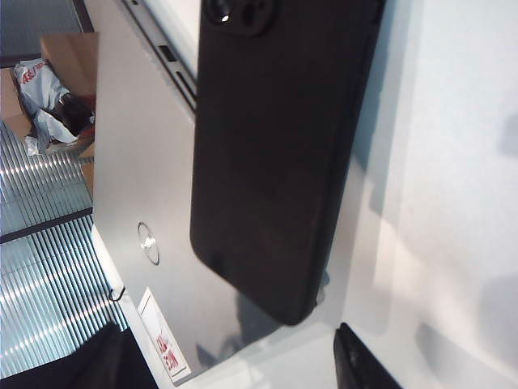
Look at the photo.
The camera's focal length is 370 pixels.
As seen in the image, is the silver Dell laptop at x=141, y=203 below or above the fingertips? The silver Dell laptop at x=141, y=203 appears above the fingertips in the image.
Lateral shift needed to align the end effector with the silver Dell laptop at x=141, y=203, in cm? My estimate is 9.6 cm to the left.
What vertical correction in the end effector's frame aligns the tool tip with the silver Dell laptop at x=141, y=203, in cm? You'd move 8.5 cm down.
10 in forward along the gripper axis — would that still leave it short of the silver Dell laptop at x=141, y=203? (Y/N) N.
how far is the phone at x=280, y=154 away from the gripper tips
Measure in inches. 3.0 in away.
